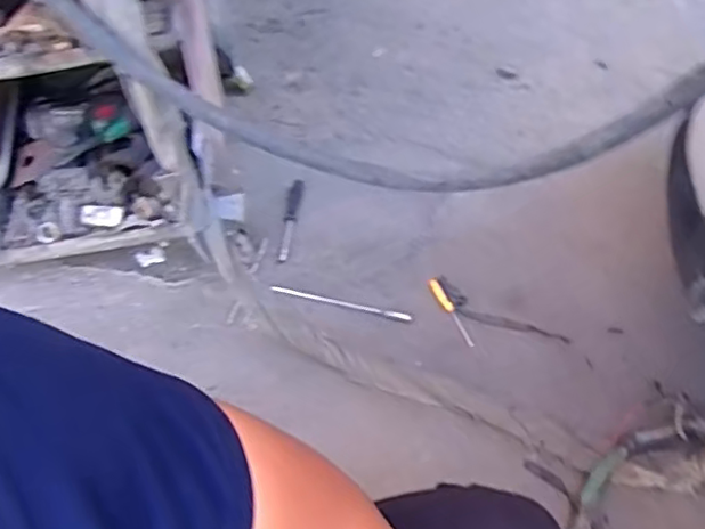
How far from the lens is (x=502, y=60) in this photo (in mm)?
1457

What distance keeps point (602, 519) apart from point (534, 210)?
48.0 centimetres

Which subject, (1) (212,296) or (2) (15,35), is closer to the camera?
(2) (15,35)

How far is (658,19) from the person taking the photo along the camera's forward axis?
4.898 feet

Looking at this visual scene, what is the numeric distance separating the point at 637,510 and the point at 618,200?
47.3 cm

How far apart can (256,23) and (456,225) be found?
2.202ft

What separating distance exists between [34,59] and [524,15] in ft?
3.180

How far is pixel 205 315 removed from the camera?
45.39 inches

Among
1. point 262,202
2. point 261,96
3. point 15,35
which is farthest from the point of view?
point 261,96

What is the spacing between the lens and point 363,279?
1.185 metres

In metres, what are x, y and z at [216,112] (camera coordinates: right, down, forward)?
(-0.150, -0.168, 0.808)

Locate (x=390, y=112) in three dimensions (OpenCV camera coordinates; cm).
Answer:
(7.4, -29.5, 142.3)

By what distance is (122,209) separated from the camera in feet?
3.783

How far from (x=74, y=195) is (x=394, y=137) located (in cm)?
57.2

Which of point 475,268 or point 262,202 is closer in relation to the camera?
point 475,268

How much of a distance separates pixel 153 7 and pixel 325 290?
19.45 inches

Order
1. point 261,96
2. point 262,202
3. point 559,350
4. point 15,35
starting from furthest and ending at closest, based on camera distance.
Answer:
point 261,96, point 262,202, point 559,350, point 15,35

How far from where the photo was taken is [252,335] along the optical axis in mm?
1140

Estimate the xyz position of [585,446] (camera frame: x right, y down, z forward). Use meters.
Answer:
(0.311, 0.243, 0.978)

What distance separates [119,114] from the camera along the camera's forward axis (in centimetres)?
117.4

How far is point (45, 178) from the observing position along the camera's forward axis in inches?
45.21

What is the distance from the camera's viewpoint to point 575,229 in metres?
1.158

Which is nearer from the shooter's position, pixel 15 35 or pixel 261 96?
pixel 15 35
